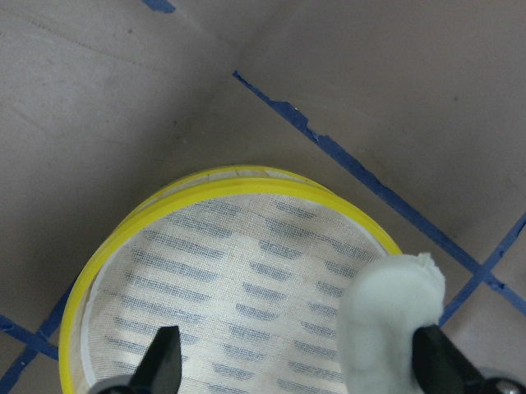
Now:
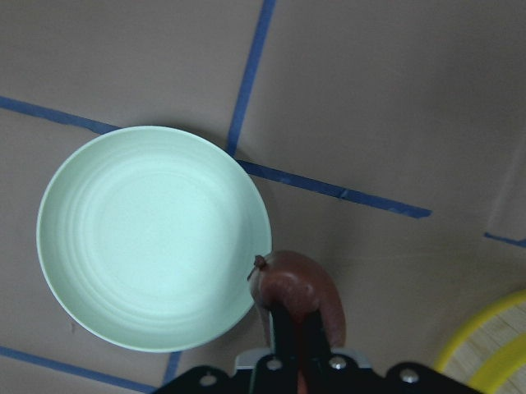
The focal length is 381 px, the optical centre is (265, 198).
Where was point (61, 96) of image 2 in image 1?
out of view
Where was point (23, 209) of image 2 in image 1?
out of view
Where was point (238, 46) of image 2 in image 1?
out of view
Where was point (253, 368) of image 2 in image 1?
on the gripper
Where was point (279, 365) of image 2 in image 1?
on the gripper
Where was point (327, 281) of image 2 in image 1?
moved
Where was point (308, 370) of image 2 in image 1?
on the gripper
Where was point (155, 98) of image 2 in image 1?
out of view
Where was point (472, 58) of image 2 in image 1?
out of view
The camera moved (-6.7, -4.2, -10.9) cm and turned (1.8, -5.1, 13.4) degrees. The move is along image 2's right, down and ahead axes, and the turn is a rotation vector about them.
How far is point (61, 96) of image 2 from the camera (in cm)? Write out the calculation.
Same point in image 1: out of view, so can't triangulate
Estimated depth ~ 33.0 cm
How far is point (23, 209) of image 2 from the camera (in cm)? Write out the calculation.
Same point in image 1: out of view, so can't triangulate
Estimated depth ~ 34.2 cm
